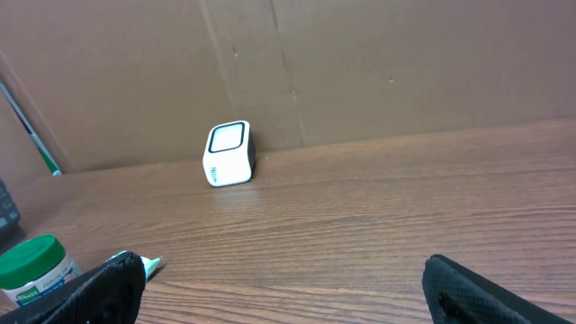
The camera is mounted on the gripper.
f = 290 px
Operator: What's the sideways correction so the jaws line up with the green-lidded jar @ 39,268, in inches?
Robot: From here, 11.1in left.
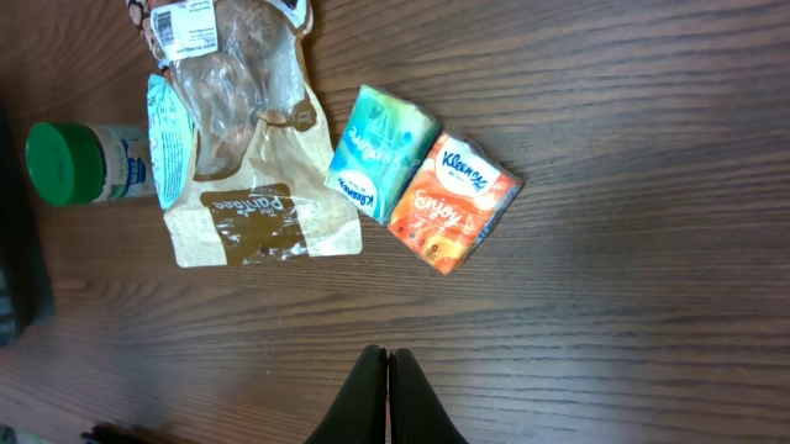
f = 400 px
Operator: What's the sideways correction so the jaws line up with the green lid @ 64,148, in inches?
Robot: From here, 9.8in left.
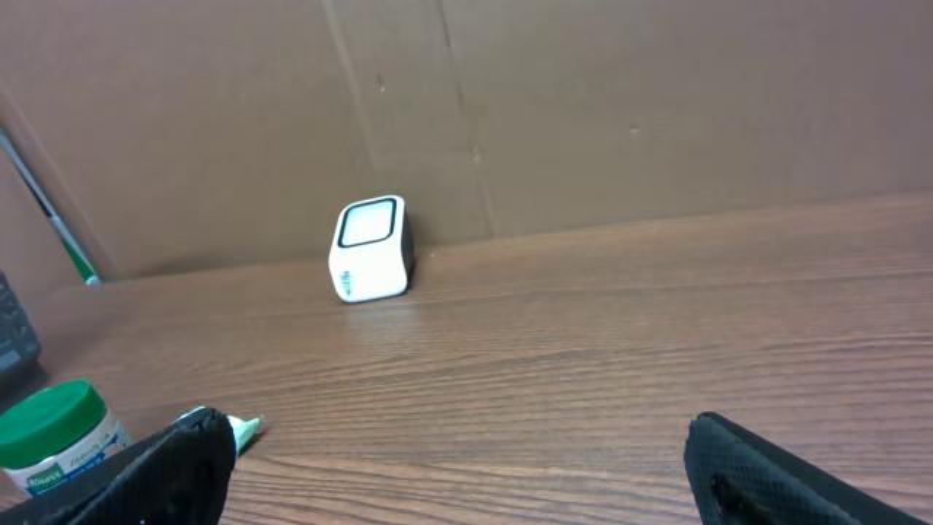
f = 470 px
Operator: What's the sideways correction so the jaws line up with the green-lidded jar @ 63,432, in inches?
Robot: From here, 11.1in left.
